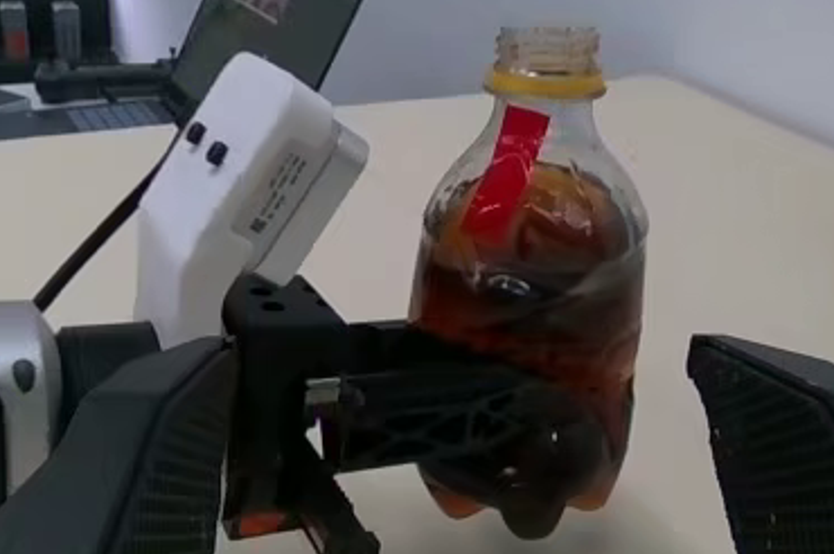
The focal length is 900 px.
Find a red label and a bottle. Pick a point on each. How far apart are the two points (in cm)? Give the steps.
Red label: pixel (503, 170), depth ~ 24.7 cm
Bottle: pixel (528, 316), depth ~ 24.4 cm
Difference across the image ~ 4.1 cm
Depth difference = 24.7 - 24.4 = 0.3 cm
Distance = sqrt(difference across the image**2 + depth difference**2) = sqrt(4.1**2 + 0.3**2) = 4.1 cm
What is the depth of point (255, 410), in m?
0.206
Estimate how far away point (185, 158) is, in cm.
20.9
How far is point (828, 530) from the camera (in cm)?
7.5
